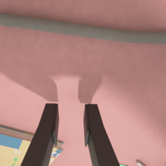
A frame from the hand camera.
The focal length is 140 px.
- what is distance between the surface at (80, 108) and the surface at (108, 39)
A: 7cm
B: 14cm
C: 10cm
D: 5cm
- A
- Which one is deeper in the image, the surface at (1, 72) or the surface at (108, 39)?
A: the surface at (1, 72)
B: the surface at (108, 39)
- A
- Give me the depth of the surface at (90, 33).
A: 8cm
B: 5cm
- A
- Taking the surface at (61, 76) as the reference, how far behind it is the surface at (80, 108) in depth?
A: 2cm
B: 4cm
- A
- Could you estimate how far the surface at (138, 11) is from the camera?
A: 2cm
B: 8cm
C: 4cm
D: 1cm
- B
